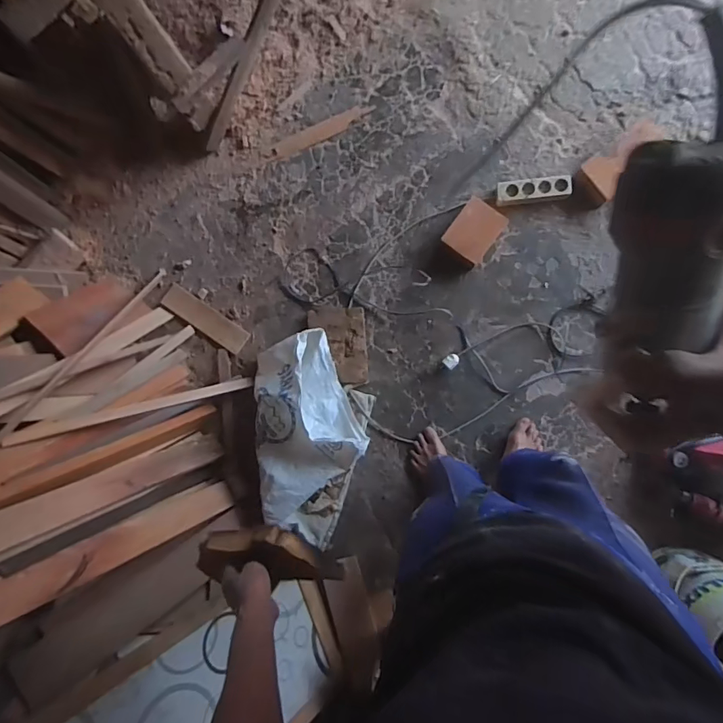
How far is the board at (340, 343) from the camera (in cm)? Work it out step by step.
Edges: (343, 307), (343, 384)
Physical span: about 22.9 cm
Apparent span = 384 - 307 = 77 px
Focal length: about 450 px
Distance from the camera = focal length * physical span / apparent span = 450 * 22.9 / 77 = 133.8 cm
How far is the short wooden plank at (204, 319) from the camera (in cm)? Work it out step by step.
Edges: (166, 292), (244, 346)
Physical span: about 29.8 cm
Apparent span = sqrt((244 - 166)^2 + (346 - 292)^2) = 95 px
Distance from the camera = focal length * physical span / apparent span = 450 * 29.8 / 95 = 141.2 cm
